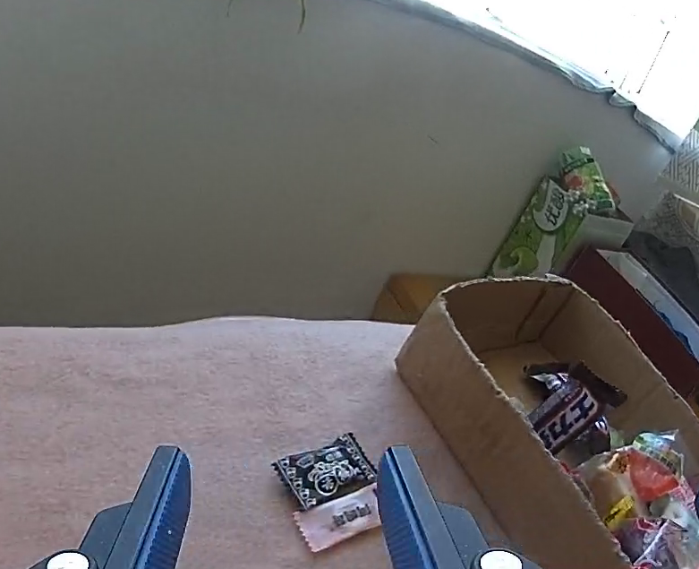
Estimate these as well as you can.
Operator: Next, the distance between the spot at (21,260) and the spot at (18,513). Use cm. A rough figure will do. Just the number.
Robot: 54
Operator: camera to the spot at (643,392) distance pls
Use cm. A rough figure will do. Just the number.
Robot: 36
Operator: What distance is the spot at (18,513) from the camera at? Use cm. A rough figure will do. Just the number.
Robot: 18
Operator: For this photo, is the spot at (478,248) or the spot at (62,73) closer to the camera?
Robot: spot at (62,73)
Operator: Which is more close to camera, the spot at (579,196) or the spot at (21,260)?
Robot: spot at (21,260)
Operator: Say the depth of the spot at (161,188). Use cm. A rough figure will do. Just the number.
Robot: 65
